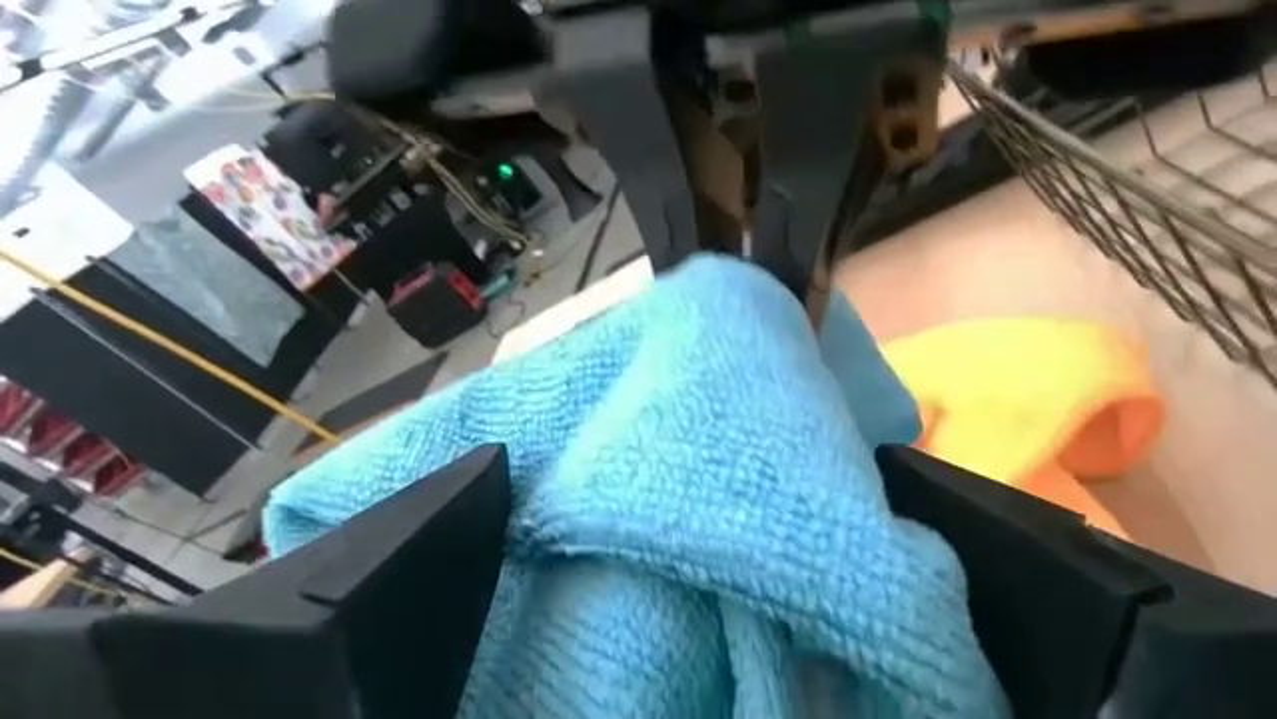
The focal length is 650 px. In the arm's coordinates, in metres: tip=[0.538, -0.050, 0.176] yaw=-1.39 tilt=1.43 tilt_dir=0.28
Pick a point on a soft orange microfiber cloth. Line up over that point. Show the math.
Soft orange microfiber cloth: at (1030, 386)
Where the gripper would land: (703, 478)
Gap right in the image ≈ 0.077 m
Gap up in the image ≈ 0.117 m
Image right, in the arm's axes = (cos(yaw), sin(yaw)) = (cos(-1.39), sin(-1.39)) = (0.180, -0.984)
Image up, in the arm's axes = (-sin(yaw), cos(yaw)) = (0.984, 0.180)
Move = gap right * image right + gap up * image up = 0.077 * (0.180, -0.984) + 0.117 * (0.984, 0.180) = (0.129, -0.055) m
Goal = tip + move = (0.538, -0.050) + (0.129, -0.055) = (0.667, -0.105) m
Distance to move = sqrt(0.129^2 + (-0.055)^2) = 0.140 m
Lined up before moving (within 0.02 m)? 0.140 >= 0.02, so no
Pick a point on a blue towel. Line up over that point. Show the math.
Blue towel: at (725, 590)
Where the gripper would land: (703, 478)
Gap right in the image ≈ 0.006 m
Gap up in the image ≈ -0.033 m
Image right, in the arm's axes = (cos(yaw), sin(yaw)) = (cos(-1.39), sin(-1.39)) = (0.180, -0.984)
Image up, in the arm's axes = (-sin(yaw), cos(yaw)) = (0.984, 0.180)
Move = gap right * image right + gap up * image up = 0.006 * (0.180, -0.984) + (-0.033) * (0.984, 0.180) = (-0.031, -0.012) m
Goal = tip + move = (0.538, -0.050) + (-0.031, -0.012) = (0.507, -0.062) m
Distance to move = sqrt((-0.031)^2 + (-0.012)^2) = 0.033 m
Lined up before moving (within 0.02 m)? 0.033 >= 0.02, so no
